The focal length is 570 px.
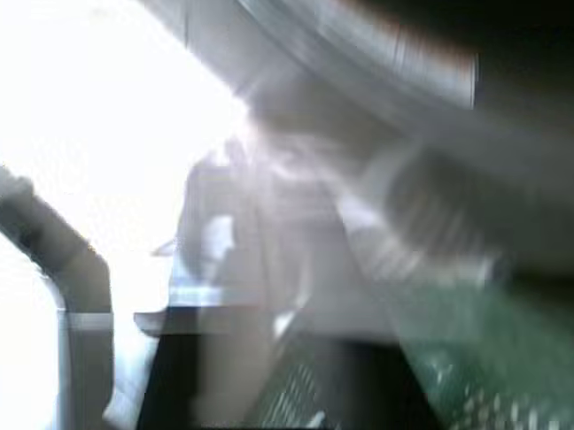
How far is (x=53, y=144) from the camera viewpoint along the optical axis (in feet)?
2.393

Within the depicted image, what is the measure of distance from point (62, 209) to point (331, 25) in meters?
0.449

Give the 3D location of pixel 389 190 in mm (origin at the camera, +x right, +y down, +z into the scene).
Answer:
(111, -28, 656)

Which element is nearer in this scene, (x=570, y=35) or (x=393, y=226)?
(x=570, y=35)

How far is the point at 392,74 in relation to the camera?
1.515 feet

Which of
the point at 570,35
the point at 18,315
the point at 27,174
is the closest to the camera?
the point at 570,35

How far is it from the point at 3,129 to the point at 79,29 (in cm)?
17.4

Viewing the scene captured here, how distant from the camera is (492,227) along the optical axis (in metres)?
0.556

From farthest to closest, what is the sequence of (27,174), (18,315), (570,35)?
(27,174), (18,315), (570,35)

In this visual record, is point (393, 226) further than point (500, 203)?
Yes

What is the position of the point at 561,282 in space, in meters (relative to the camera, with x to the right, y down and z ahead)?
(0.249, 0.061, 0.571)

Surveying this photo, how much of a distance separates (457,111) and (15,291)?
399 millimetres

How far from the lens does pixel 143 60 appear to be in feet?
2.488

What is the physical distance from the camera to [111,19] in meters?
0.755

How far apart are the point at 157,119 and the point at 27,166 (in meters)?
0.186

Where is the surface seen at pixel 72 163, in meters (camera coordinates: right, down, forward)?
(-0.288, -0.069, 0.732)

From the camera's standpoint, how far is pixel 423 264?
2.530 feet

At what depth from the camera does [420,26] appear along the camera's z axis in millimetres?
434

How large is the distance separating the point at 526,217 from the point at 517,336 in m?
0.124

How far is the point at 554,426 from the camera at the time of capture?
0.627 m

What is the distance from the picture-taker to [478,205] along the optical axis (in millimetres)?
531

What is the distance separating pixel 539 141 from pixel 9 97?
2.092 ft

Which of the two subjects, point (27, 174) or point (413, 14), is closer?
point (413, 14)
